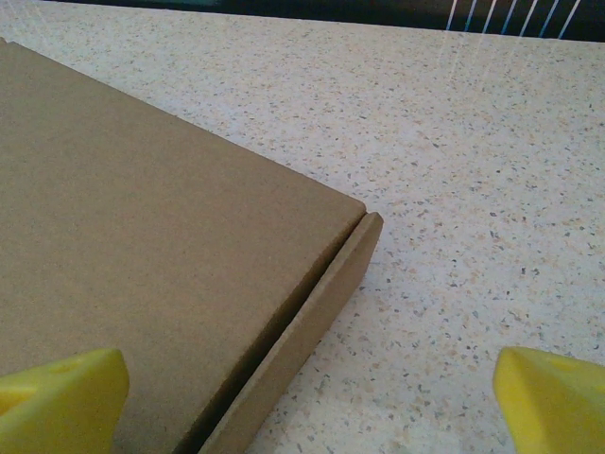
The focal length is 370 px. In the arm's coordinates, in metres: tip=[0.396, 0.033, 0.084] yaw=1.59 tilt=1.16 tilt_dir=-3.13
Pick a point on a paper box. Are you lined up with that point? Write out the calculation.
Paper box: at (141, 255)
Going straight down, the gripper lands at: (307, 432)
Gap right in the image ≈ -0.061 m
Gap up in the image ≈ 0.046 m
Image right, in the arm's axes = (cos(yaw), sin(yaw)) = (cos(1.59), sin(1.59)) = (-0.019, 1.000)
Image up, in the arm's axes = (-sin(yaw), cos(yaw)) = (-1.000, -0.019)
Move = gap right × image right + gap up × image up = -0.061 × (-0.019, 1.000) + 0.046 × (-1.000, -0.019) = (-0.045, -0.062) m
Target = tip + move = (0.396, 0.033) + (-0.045, -0.062) = (0.351, -0.029) m
Distance to move = √((-0.045)² + (-0.062)²) = 0.077 m
Lined up (within 0.02 m)? 0.077 ≥ 0.02, so no
